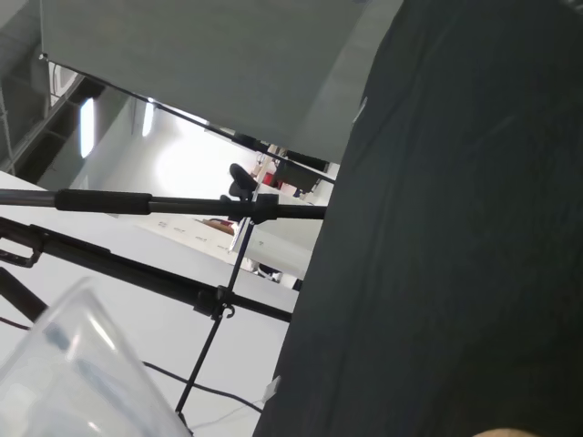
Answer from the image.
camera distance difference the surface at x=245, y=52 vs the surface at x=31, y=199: 3.8 ft.
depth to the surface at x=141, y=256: 7.5 ft.
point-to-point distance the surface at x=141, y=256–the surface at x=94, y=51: 2.7 ft.
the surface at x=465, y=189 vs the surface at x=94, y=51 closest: The surface at x=465, y=189.
